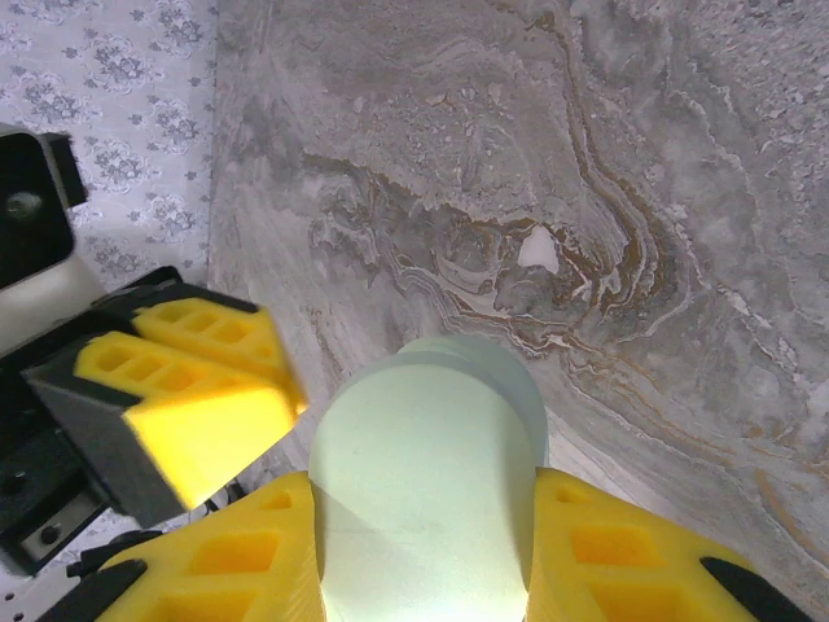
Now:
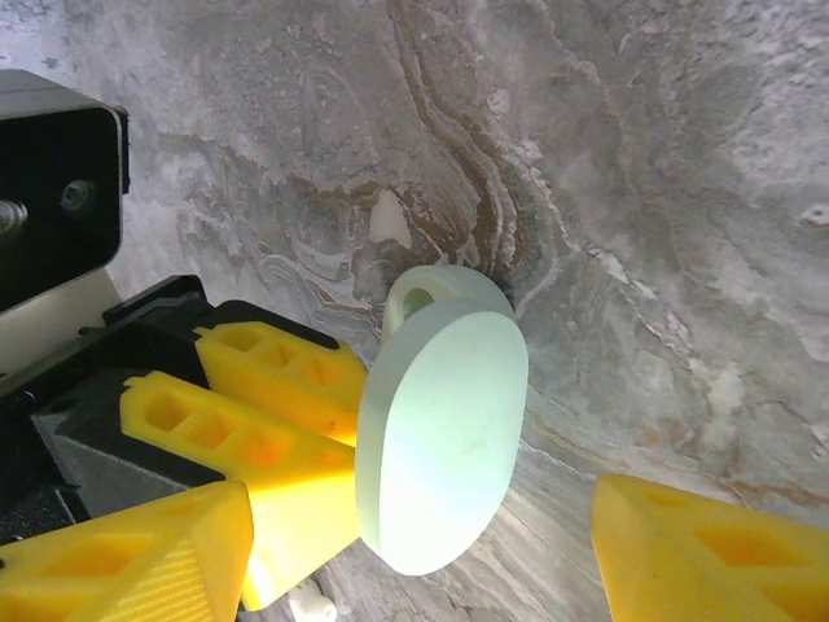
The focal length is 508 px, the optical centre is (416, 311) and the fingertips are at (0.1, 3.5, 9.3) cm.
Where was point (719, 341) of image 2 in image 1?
[820, 362]
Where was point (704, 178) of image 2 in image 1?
[819, 246]
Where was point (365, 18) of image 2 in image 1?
[541, 95]
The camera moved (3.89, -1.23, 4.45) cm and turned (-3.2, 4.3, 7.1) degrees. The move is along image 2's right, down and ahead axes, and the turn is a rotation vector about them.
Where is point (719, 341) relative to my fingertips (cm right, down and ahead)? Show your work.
Match in image 1: (820, 362)
Lens distortion: small
Without the rotation = (820, 362) rotated by (3.2, -4.3, -7.1) degrees = (762, 286)
Disparity in y = 286 - 341 = -55 px
Pixels from centre = 286 - 311 = -25 px
Depth = (focal length * move down - pixels from centre * move ahead) / disparity = (508 * (-1.23) - (-25) * 4.45) / (-55) = (-624.84 - (-111.25)) / (-55) = -513.59 / (-55) = 9.3 cm
Right of the camera = (x - centre x) * depth / focal length = (719 - 416) * 9.3 / 508 = 5.5 cm
Down from the camera = (y - centre y) * depth / focal length = (341 - 311) * 9.3 / 508 = 0.5 cm
From the fingertips = (right, down, depth) - fingertips = (5.5, 0.5, 9.3) - (0.1, 3.5, 9.3) = (5.4, -3.0, 0.0) cm
Between the fingers? no
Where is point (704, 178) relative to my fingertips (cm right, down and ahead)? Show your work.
Match in image 1: (819, 246)
Lens distortion: too large to triangulate
Depth by eye ~ 9.1 cm
Right of the camera = (x - centre x) * depth / focal length = (704 - 416) * 9.1 / 508 = 5.2 cm
Down from the camera = (y - centre y) * depth / focal length = (178 - 311) * 9.1 / 508 = -2.4 cm
From the fingertips = (right, down, depth) - fingertips = (5.2, -2.4, 9.1) - (0.1, 3.5, 9.3) = (5.1, -5.9, -0.2) cm
Between the fingers? no
